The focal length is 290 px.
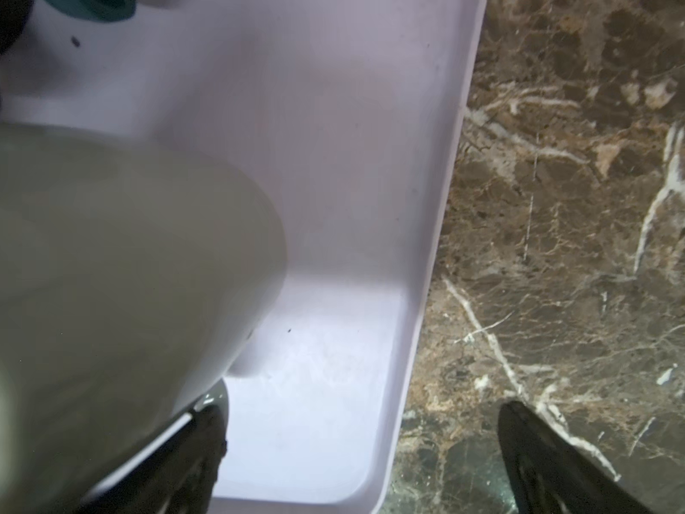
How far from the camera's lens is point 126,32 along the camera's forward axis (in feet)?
0.392

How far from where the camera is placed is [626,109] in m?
0.128

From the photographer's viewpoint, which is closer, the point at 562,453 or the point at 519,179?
the point at 562,453

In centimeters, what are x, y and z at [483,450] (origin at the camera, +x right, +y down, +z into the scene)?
(8.2, 10.5, 16.2)

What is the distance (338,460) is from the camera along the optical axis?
0.158 meters

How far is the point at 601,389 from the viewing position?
156 mm

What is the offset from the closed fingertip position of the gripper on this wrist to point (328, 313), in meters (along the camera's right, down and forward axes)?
(-0.013, -0.024, 0.048)

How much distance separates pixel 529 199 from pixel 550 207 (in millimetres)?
12

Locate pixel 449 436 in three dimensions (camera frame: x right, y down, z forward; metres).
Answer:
(0.061, 0.095, 0.160)

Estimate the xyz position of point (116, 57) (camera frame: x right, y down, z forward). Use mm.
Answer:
(-89, -75, 121)

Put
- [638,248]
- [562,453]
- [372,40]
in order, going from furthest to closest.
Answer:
[638,248] > [372,40] > [562,453]

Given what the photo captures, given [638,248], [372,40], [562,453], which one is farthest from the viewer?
[638,248]

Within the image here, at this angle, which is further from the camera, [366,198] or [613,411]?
[613,411]

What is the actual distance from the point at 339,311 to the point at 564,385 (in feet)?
0.446

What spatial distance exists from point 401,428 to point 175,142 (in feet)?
0.565

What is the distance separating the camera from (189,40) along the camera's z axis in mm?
120

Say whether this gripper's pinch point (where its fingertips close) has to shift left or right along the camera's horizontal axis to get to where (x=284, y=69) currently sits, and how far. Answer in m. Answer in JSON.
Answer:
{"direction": "left", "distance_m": 0.030}

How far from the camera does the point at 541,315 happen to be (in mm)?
147

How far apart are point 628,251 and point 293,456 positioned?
20.6 cm

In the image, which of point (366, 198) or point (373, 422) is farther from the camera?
point (373, 422)

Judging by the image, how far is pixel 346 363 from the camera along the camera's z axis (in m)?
0.147

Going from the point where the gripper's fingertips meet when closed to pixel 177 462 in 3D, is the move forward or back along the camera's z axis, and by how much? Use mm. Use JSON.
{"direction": "back", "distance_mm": 19}

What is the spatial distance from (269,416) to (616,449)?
0.208m

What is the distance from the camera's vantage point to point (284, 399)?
15.1 centimetres

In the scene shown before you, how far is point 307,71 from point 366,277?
0.088 m

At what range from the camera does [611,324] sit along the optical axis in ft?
0.487

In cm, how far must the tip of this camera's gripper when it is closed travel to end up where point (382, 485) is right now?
8.2
